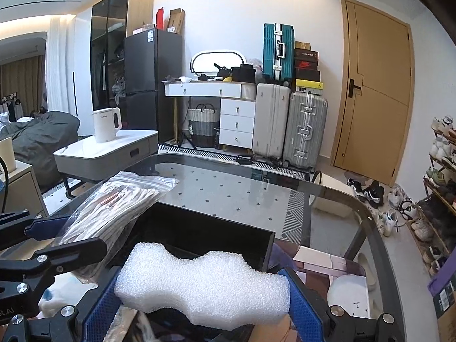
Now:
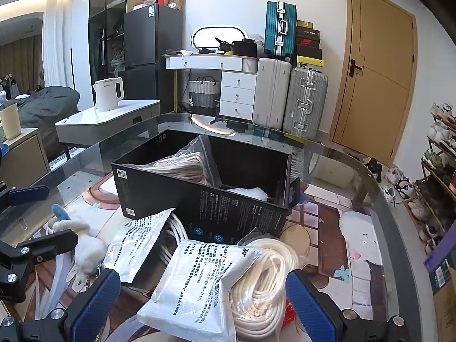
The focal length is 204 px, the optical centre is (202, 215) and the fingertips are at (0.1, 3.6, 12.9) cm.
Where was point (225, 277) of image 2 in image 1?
out of view
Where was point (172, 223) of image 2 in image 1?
[141, 318]
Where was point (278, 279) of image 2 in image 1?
out of view
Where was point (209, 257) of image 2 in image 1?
out of view
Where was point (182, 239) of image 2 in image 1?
[148, 338]
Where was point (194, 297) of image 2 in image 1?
out of view
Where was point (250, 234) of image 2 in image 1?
[214, 341]
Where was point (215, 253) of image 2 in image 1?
out of view
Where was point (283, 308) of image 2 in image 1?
out of view
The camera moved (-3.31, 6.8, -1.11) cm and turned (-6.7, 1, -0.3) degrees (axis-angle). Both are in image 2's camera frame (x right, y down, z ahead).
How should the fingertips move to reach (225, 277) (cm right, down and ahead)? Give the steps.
In image 1: out of view, so can't triangulate
Depth ~ 12.0 cm
Right of the camera ~ 1.4 cm
Down from the camera ~ 3.8 cm
From the fingertips = (right, down, depth) - fingertips = (1.4, 3.8, 12.0) - (0.1, 3.6, 12.9) = (1.3, 0.2, -0.9) cm
Would closing now pinch that exact spot? yes
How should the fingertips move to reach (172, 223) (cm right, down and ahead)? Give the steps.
In image 1: (141, 318)
Lens distortion: too large to triangulate
Depth ~ 18.3 cm
Right of the camera = (x - centre x) * depth / focal length = (172 - 202) * 18.3 / 204 = -2.7 cm
Down from the camera = (y - centre y) * depth / focal length = (223 - 215) * 18.3 / 204 = 0.7 cm
From the fingertips = (right, down, depth) - fingertips = (-2.7, 0.7, 18.3) - (0.1, 3.6, 12.9) = (-2.8, -2.9, 5.4) cm
Would closing now pinch that exact spot? no
